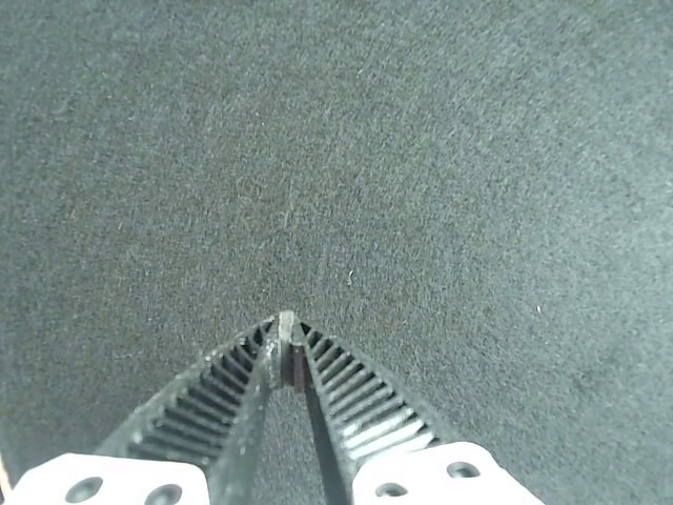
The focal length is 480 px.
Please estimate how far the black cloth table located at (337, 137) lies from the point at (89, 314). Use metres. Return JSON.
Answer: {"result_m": 0.116}
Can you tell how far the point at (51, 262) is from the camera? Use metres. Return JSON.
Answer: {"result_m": 0.186}
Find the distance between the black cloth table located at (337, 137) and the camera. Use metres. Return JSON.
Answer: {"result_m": 0.188}
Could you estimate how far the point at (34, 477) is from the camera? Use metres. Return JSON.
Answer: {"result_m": 0.072}
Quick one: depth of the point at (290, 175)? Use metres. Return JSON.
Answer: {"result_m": 0.186}
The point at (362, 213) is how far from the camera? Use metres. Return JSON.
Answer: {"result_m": 0.180}
